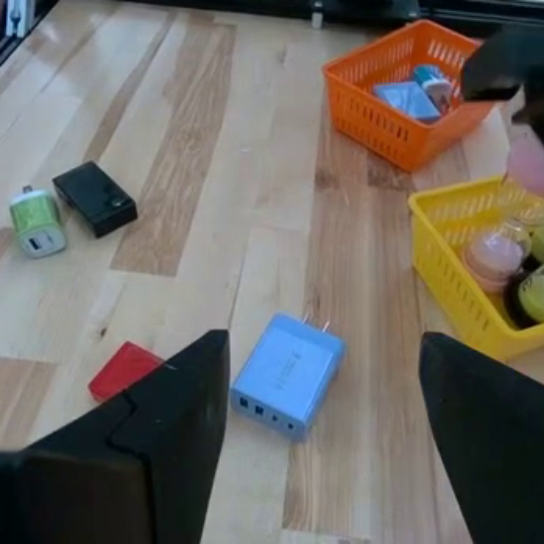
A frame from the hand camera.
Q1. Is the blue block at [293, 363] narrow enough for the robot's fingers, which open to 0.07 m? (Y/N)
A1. Y.

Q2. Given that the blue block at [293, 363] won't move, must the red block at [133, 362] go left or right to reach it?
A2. right

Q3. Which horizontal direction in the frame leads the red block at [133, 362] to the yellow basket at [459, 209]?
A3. right

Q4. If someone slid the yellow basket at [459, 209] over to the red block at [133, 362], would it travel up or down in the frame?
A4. down

